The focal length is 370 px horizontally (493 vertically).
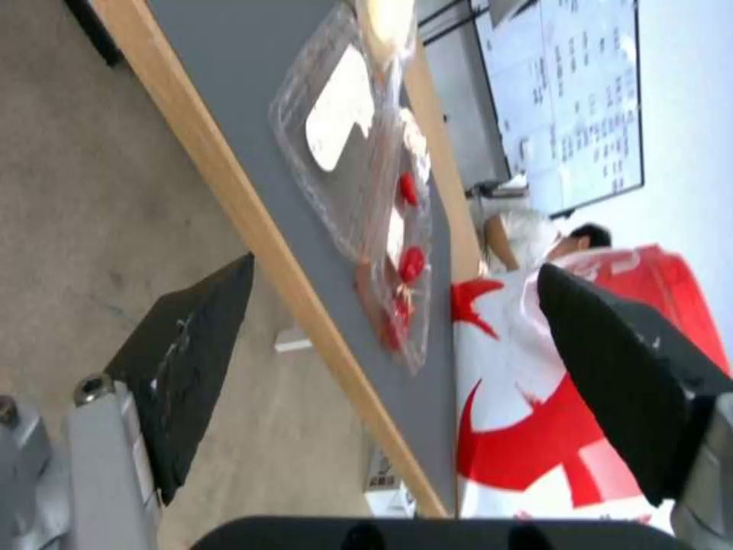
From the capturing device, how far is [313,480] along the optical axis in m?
1.419

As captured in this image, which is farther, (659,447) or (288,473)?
(288,473)

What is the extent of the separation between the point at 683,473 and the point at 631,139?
3.404 metres

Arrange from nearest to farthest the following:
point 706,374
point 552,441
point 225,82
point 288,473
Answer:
1. point 706,374
2. point 225,82
3. point 552,441
4. point 288,473

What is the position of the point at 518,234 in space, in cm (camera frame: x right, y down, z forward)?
(90.3, -19.2, 218.9)

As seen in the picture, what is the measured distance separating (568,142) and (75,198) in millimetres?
3193

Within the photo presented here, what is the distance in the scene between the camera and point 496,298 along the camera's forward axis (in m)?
0.539

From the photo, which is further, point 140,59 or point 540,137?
point 540,137

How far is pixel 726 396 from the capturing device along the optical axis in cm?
6.8

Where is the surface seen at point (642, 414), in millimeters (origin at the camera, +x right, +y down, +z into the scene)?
(61, 23, 81)

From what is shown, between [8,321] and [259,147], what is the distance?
772mm

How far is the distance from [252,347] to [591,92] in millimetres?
2772

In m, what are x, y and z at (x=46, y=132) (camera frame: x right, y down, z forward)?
(-0.694, -0.236, 0.792)

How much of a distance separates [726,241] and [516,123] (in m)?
1.800

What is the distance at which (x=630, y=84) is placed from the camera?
2.574 meters

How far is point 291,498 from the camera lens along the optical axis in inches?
50.74

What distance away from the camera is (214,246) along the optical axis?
3.837 ft

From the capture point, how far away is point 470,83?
3114 millimetres

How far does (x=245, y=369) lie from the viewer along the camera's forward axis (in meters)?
1.198

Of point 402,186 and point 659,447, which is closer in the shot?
point 659,447

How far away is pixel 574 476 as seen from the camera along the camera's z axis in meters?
0.386

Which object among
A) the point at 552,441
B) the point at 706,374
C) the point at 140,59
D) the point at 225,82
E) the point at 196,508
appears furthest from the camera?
the point at 196,508

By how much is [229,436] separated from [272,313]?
38.8 cm
